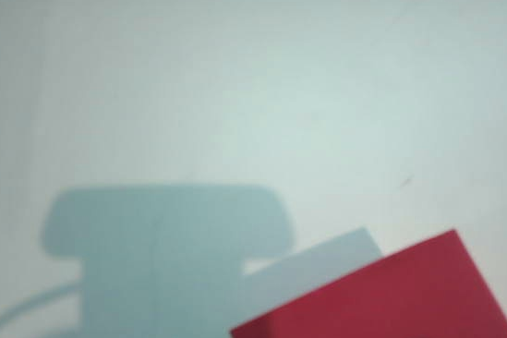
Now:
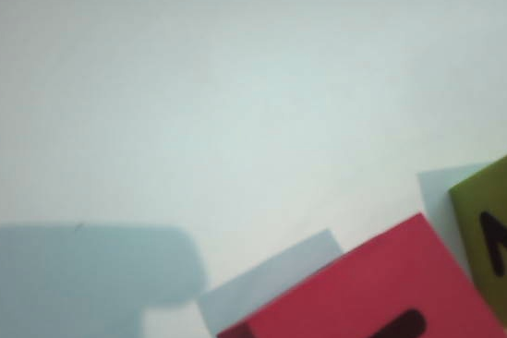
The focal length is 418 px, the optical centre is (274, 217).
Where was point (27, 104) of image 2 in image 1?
[370, 51]
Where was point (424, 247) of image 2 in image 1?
moved
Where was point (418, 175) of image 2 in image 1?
out of view
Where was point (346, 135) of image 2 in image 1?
out of view
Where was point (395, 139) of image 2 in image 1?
out of view
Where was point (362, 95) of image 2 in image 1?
out of view
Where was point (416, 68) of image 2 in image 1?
out of view
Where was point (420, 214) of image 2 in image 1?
moved
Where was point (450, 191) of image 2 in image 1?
out of view
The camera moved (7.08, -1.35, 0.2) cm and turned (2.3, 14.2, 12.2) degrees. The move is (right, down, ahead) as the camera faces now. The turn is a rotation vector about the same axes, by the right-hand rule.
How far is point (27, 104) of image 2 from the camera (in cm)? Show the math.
Same point in image 1: (370, 51)
Lens distortion: small
Without the rotation = (370, 51) rotated by (-2.3, -14.2, -12.2) degrees = (231, 67)
Parallax in x = 231 − 27 = 204 px
Pixels from centre = 231 − 274 = -43 px
Depth = (focal length × move right − pixels from centre × move ahead) / parallax = (418 × 7.08 − (-43) × 0.2) / 204 = (2959.44 − (-8.6)) / 204 = 2968.04 / 204 = 14.5 cm
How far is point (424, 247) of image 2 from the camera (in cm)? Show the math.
Same point in image 1: it moved, so can't triangulate
Estimated depth ≈ 9.4 cm
